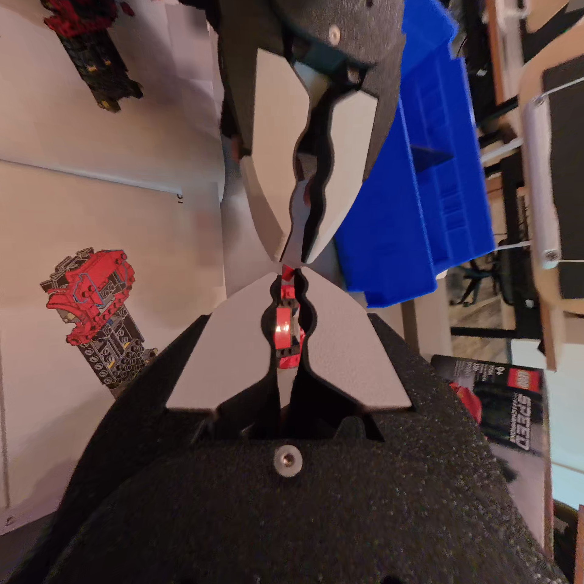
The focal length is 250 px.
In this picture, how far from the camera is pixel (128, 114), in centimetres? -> 15.7 cm.
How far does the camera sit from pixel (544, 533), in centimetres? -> 24.9 cm.
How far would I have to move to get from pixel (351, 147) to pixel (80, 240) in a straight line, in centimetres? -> 16.2 cm.
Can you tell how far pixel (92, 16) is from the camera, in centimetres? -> 14.9 cm.
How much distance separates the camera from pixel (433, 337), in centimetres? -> 45.4 cm.
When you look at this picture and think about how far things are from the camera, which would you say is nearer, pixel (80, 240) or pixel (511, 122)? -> Pixel (80, 240).
